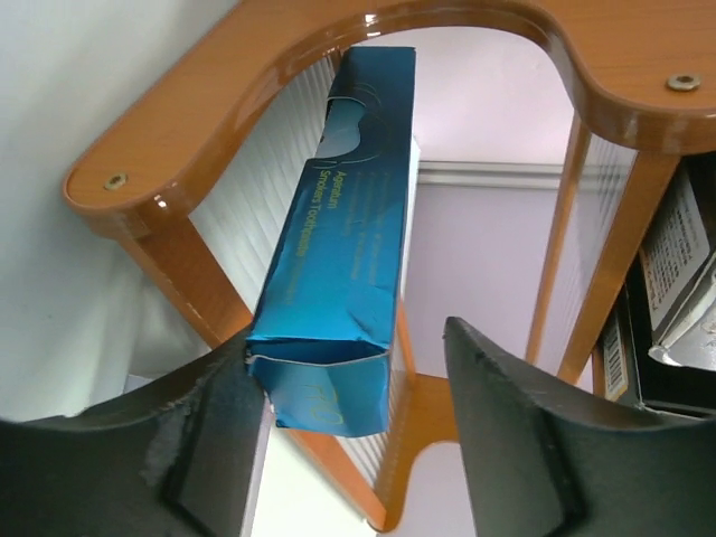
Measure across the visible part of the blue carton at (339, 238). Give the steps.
Physical size ≈ 3.7 cm
Edges: (281, 233), (402, 244)
Size in pixels = √((402 - 281)² + (244 - 233)²) = 121 px
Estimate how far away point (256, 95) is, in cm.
13.4
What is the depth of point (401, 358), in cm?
50.8
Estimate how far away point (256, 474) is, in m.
0.118
